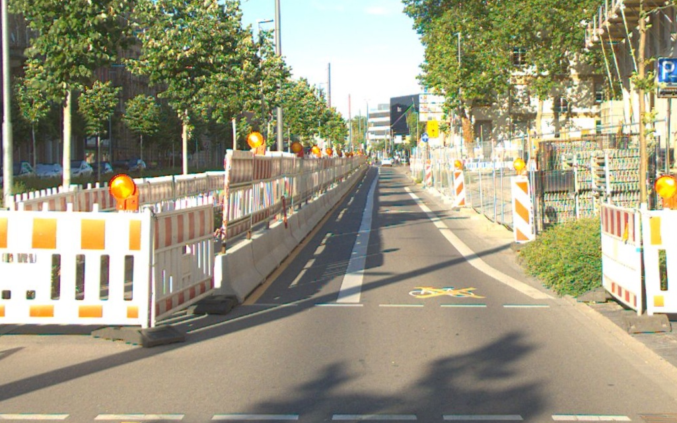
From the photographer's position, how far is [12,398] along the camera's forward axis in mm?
7179

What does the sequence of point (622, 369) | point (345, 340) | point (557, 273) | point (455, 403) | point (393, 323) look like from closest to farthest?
point (455, 403)
point (622, 369)
point (345, 340)
point (393, 323)
point (557, 273)

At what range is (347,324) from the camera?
10.2 metres

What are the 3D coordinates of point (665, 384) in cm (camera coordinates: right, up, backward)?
(232, -117, -748)

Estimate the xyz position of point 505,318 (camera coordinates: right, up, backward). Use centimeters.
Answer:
(168, -102, -1069)

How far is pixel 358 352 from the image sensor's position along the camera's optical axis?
8.78 meters

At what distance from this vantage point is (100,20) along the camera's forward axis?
15.4 metres

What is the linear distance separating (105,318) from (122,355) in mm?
521

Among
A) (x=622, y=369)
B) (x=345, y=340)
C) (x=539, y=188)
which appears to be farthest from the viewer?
(x=539, y=188)

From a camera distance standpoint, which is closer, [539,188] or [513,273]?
[513,273]

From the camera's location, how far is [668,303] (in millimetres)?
9868

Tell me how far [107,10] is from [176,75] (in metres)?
9.85

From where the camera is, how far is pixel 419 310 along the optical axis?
36.5 feet

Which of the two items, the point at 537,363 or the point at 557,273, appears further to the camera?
the point at 557,273

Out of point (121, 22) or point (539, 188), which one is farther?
point (539, 188)

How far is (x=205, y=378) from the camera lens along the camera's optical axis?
7.82 m

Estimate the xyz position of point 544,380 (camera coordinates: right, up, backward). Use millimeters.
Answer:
(1468, -1146, -7567)

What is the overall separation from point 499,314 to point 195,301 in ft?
10.1

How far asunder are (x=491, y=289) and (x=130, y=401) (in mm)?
6854

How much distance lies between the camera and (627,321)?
9951 millimetres

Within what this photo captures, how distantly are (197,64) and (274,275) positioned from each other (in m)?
12.4

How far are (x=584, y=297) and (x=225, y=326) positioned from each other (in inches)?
162

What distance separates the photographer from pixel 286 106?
56.0 meters
